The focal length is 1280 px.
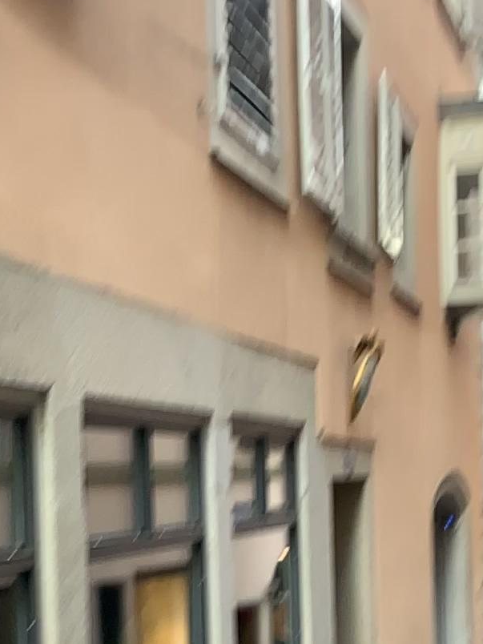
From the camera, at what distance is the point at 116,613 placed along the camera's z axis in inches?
168

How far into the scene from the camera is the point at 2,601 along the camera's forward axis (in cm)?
353

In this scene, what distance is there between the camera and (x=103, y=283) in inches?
163

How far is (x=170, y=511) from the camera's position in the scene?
4.63 meters

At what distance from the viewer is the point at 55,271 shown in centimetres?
383

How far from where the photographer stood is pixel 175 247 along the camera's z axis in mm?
4724
